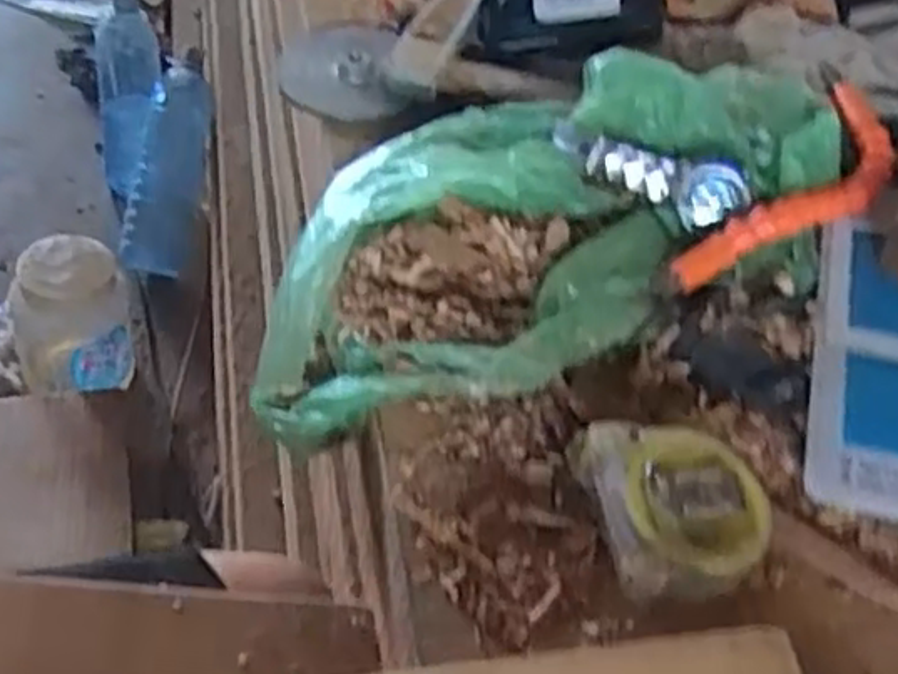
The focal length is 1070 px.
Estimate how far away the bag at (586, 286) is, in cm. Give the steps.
Opposite edges: (256, 368), (843, 129)
Actual size ≈ 31.8 cm
Size in the image = √((843 - 256)² + (368 - 129)²) = 634 px
Distance from the camera = focal length · actual size / size in the image = 1070 · 31.8 / 634 = 53.7 cm
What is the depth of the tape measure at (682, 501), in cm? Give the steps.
Opposite edges: (596, 506), (772, 506)
Actual size ≈ 6.9 cm
Size in the image = 772 - 596 = 176 px
Distance from the camera = focal length · actual size / size in the image = 1070 · 6.9 / 176 = 41.9 cm
